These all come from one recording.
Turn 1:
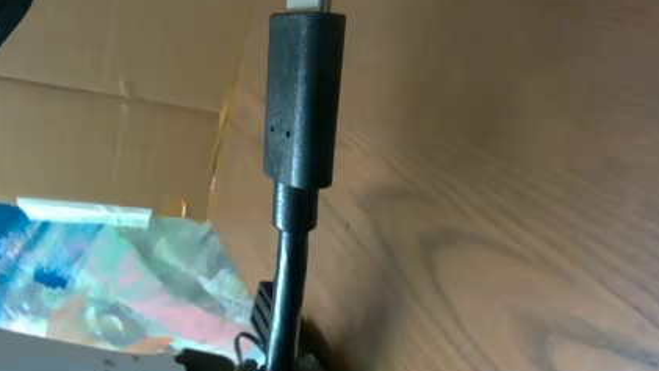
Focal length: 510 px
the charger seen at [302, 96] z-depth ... 8cm
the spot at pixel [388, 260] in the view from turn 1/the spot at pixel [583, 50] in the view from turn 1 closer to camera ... the spot at pixel [583, 50] in the view from turn 1
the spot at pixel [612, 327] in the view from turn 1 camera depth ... 28cm
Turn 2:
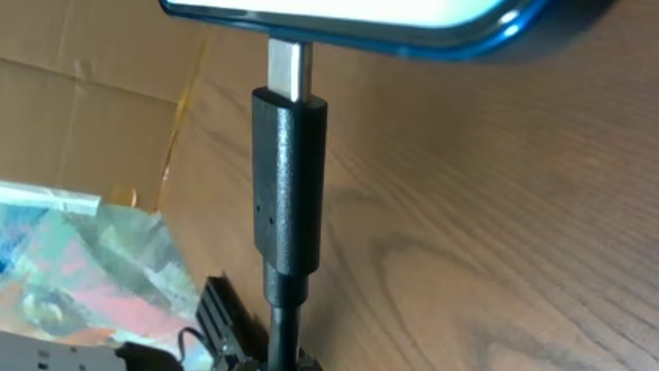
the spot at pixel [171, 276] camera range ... 101cm
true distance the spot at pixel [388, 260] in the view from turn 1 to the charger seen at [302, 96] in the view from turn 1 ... 38cm
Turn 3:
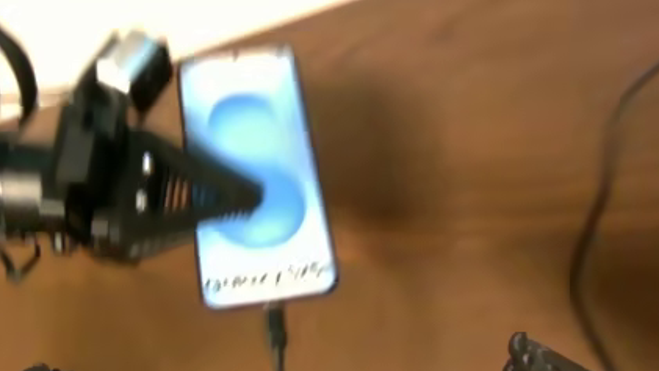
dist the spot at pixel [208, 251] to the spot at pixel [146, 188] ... 5cm
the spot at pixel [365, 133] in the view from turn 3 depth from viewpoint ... 52cm
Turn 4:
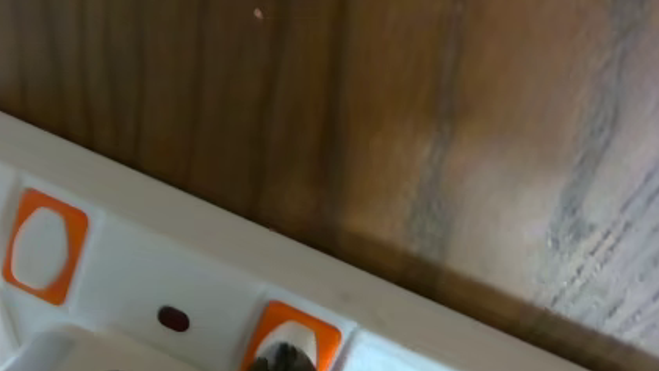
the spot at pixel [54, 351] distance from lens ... 8cm
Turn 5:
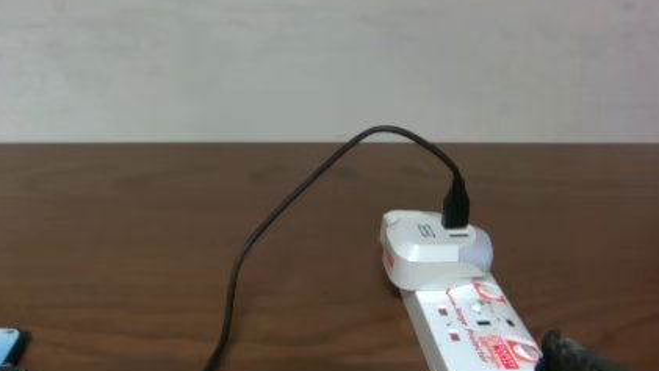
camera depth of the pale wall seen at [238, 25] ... 55cm
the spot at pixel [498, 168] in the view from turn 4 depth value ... 9cm
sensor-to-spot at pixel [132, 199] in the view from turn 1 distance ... 88cm
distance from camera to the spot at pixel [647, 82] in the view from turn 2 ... 27cm
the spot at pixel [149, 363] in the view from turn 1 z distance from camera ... 37cm
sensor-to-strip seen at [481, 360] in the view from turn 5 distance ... 30cm
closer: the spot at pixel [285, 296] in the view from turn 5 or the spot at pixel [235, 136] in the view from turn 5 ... the spot at pixel [285, 296] in the view from turn 5
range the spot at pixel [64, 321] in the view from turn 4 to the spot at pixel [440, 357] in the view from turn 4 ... 7cm
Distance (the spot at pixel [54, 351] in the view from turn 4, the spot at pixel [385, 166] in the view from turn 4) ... 7cm
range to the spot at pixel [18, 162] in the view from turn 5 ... 52cm
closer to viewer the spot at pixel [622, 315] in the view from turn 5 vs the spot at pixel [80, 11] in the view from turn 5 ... the spot at pixel [622, 315] in the view from turn 5
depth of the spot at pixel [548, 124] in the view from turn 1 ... 33cm
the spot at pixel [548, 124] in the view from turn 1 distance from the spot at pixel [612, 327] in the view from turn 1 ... 12cm
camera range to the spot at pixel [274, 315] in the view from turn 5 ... 35cm
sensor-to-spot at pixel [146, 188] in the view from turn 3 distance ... 26cm
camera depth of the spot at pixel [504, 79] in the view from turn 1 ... 36cm
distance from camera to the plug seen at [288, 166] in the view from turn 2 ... 8cm
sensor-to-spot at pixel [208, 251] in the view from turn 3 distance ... 27cm
